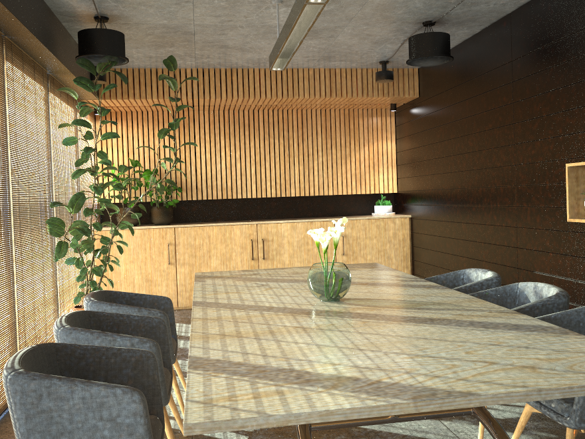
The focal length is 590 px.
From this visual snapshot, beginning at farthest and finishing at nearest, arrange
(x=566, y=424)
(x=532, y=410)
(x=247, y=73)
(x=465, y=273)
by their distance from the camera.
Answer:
(x=247, y=73) > (x=465, y=273) > (x=532, y=410) > (x=566, y=424)

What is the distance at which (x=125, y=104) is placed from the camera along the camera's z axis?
28.3ft

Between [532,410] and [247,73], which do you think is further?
[247,73]

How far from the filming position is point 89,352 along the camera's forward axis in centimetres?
308

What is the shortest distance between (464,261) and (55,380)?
598 cm

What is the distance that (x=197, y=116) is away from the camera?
9.45 meters

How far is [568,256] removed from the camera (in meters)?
5.40

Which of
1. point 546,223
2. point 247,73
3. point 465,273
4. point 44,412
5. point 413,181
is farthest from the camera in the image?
point 413,181

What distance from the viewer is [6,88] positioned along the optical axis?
4.99m

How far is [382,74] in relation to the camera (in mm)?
8192

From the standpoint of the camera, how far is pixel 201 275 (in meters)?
5.51

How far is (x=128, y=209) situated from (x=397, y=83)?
14.6 ft

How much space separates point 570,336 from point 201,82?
6.64 metres

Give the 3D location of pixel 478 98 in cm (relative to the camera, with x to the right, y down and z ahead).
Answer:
(221, -144, 697)

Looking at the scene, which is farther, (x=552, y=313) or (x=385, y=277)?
(x=385, y=277)

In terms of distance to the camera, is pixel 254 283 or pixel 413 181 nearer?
pixel 254 283

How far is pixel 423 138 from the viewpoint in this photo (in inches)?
344

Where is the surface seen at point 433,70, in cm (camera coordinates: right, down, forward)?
(198, -210, 827)

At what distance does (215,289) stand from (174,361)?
616 mm

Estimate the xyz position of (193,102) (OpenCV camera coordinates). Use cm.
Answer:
(-162, -191, 962)

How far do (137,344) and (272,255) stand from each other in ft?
18.8

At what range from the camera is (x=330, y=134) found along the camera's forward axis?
385 inches

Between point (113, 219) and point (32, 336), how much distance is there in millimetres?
4165
